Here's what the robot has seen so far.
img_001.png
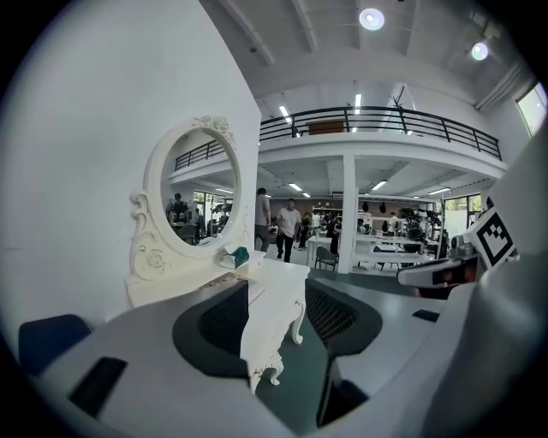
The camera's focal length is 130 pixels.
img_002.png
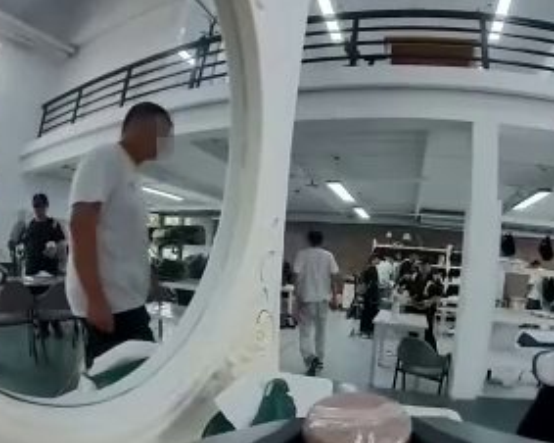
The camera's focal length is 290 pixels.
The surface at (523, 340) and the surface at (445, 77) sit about 2.9 m from each other.
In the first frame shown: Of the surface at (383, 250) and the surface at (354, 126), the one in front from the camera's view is the surface at (354, 126).
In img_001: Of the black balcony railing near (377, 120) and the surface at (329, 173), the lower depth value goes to the black balcony railing near (377, 120).
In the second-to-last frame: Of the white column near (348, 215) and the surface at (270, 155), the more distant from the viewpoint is the surface at (270, 155).
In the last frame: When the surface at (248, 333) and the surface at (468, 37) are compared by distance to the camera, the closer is the surface at (248, 333).
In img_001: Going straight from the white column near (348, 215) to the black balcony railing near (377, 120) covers 2.3 m.
